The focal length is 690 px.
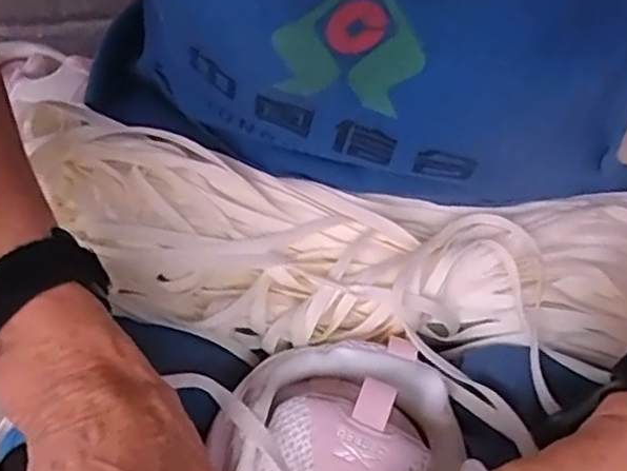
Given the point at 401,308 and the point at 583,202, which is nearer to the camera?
the point at 401,308

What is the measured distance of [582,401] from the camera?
12.96 inches

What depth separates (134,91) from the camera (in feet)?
1.490

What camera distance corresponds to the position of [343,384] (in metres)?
0.348

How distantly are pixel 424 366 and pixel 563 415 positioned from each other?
7.0cm

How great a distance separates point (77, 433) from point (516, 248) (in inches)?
9.37

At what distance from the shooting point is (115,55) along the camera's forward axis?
474 millimetres

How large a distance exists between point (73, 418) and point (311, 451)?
97mm

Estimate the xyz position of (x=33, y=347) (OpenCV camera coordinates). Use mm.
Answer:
(-104, 41, 262)

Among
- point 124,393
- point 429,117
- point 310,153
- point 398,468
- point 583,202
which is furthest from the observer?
point 583,202

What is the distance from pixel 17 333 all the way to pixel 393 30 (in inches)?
7.51

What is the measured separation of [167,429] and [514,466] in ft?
0.418

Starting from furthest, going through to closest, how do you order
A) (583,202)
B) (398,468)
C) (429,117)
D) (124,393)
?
1. (583,202)
2. (429,117)
3. (398,468)
4. (124,393)

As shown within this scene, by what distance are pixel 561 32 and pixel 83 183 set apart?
24.8 centimetres

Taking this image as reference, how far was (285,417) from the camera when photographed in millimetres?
303

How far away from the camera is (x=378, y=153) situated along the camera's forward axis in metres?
0.340

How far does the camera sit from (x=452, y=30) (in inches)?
11.29

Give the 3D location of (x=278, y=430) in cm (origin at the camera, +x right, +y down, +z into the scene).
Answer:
(-1.5, 8.4, 30.0)

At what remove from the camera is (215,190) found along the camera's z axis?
37.5cm

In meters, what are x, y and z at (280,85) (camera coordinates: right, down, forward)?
(-0.015, -0.068, 0.320)

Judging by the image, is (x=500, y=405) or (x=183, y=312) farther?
(x=183, y=312)

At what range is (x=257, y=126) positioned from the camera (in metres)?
0.353

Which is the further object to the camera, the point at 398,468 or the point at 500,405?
the point at 500,405
